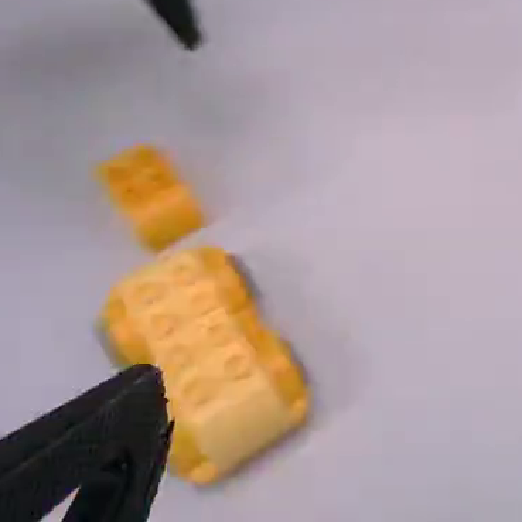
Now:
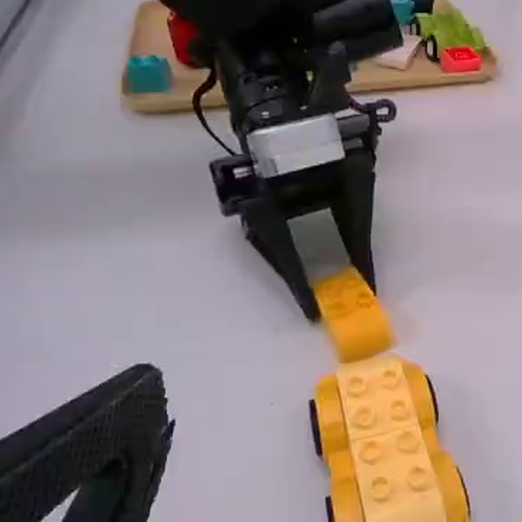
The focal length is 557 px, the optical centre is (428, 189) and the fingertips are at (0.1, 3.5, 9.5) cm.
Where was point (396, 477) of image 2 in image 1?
[212, 374]
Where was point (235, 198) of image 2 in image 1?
out of view
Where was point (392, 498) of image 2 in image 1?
[212, 396]
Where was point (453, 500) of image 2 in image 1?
[281, 373]
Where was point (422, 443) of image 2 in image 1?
[235, 329]
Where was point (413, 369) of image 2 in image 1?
[212, 255]
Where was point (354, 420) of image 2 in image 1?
[151, 330]
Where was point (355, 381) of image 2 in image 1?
[145, 287]
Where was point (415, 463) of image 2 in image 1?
[231, 352]
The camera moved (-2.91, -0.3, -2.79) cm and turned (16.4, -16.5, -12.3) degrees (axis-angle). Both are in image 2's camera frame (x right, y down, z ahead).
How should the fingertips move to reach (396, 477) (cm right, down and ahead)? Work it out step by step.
Match in image 1: (212, 374)
Lens distortion: small
Corrected for the turn = (212, 374) rotated by (-16.4, 16.5, 12.3) degrees = (313, 511)
Disparity in x = 313 - 396 = -83 px
Pixels from centre = 313 - 428 = -115 px
Depth = (focal length * move right - pixels from centre * move ahead) / disparity = (557 * (-2.91) - (-115) * (-2.79)) / (-83) = (-1620.87 - 320.85) / (-83) = -1941.72 / (-83) = 23.4 cm
Right of the camera = (x - centre x) * depth / focal length = (396 - 428) * 23.4 / 557 = -1.3 cm
Down from the camera = (y - centre y) * depth / focal length = (477 - 189) * 23.4 / 557 = 12.1 cm
From the fingertips = (right, down, depth) - fingertips = (-1.3, 12.1, 23.4) - (0.1, 3.5, 9.5) = (-1.4, 8.6, 13.9) cm
If I closed now, would that point be between the fingertips? no
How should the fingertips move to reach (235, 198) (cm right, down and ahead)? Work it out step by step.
Match in image 1: out of view, so can't triangulate
Depth by eye ≈ 33.3 cm
Right of the camera = (x - centre x) * depth / focal length = (235 - 428) * 33.3 / 557 = -11.5 cm
Down from the camera = (y - centre y) * depth / focal length = (198 - 189) * 33.3 / 557 = 0.5 cm
From the fingertips = (right, down, depth) - fingertips = (-11.5, 0.5, 33.3) - (0.1, 3.5, 9.5) = (-11.6, -3.0, 23.8) cm
If I closed now, would that point be between the fingertips? no
